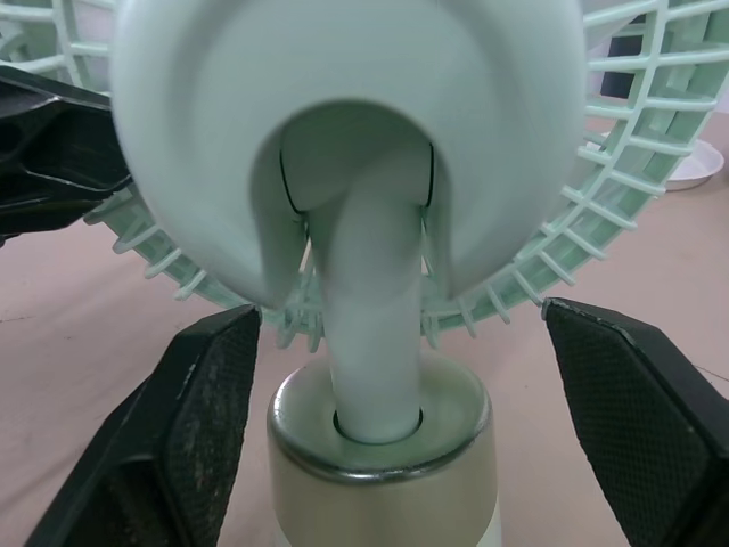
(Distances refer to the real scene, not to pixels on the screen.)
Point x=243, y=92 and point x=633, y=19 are 7.1 cm apart.
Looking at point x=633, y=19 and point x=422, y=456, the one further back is point x=422, y=456.
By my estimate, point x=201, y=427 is 6.4 cm from the camera.
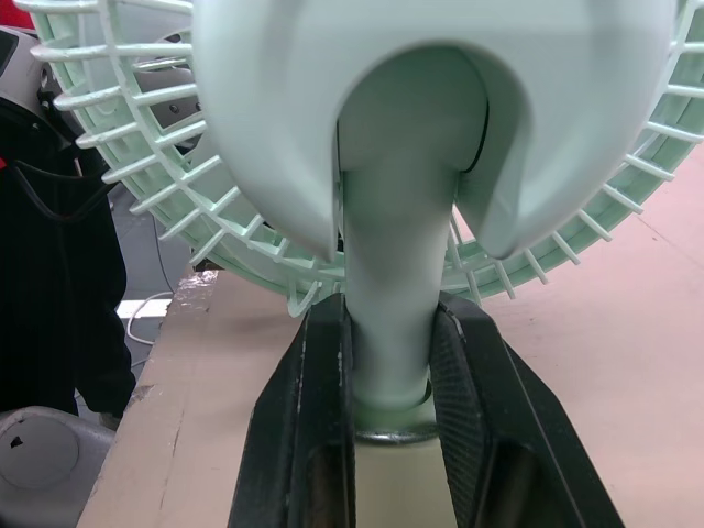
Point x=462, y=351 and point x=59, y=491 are 36.0 cm apart.
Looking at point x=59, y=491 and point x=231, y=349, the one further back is point x=59, y=491.
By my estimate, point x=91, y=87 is 8.6 cm from the camera.
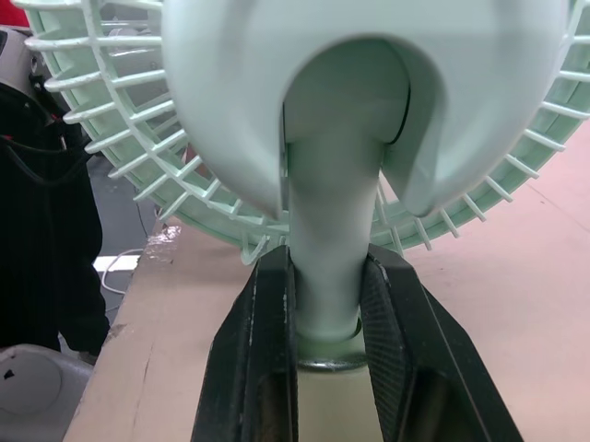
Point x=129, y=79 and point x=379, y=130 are 6.0 cm apart.
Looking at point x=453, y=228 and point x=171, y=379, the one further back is point x=171, y=379.
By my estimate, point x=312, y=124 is 6.0 cm from the camera.
